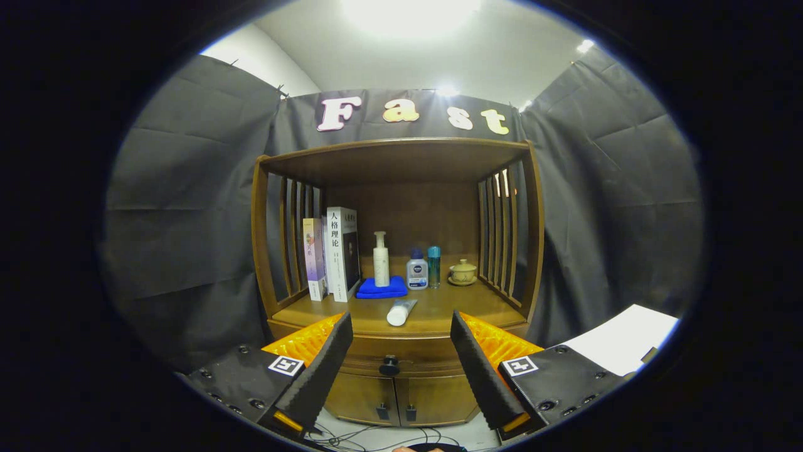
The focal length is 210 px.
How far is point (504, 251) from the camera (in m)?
0.459
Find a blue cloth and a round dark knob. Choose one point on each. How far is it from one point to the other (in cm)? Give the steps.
Blue cloth: at (369, 290), depth ≈ 51.2 cm
Round dark knob: at (389, 369), depth ≈ 29.4 cm
Gap in the image plane ≈ 12.9 cm
Depth gap = 51.2 - 29.4 = 21.8 cm
Total distance = sqrt(gap in the image plane^2 + depth gap^2) = sqrt(12.9^2 + 21.8^2) = 25.3 cm
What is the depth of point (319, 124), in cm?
124.4
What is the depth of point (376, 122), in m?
1.328
